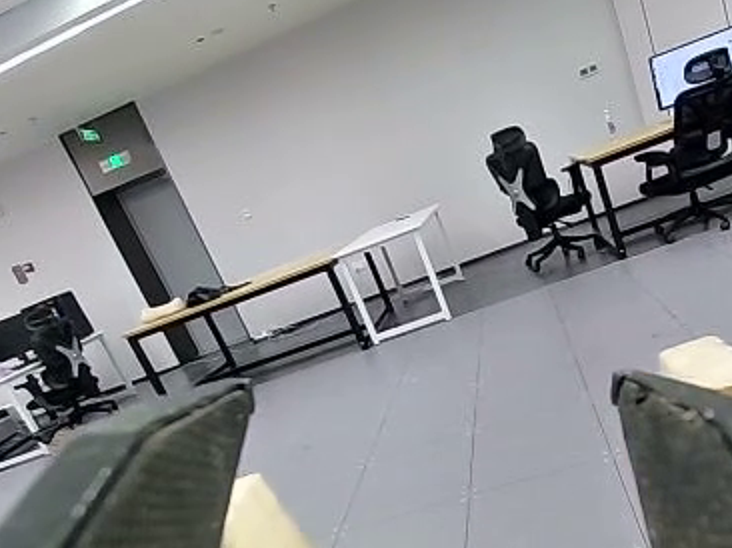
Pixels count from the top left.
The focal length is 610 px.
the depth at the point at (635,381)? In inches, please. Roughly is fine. Somewhere near 4 inches.
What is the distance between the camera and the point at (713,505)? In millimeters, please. Its depth is about 65 millimeters.
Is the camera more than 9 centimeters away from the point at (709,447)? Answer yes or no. No.
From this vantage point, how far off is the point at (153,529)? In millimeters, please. Roughly 71 millimeters from the viewpoint.
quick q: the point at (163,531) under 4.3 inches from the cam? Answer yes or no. Yes.
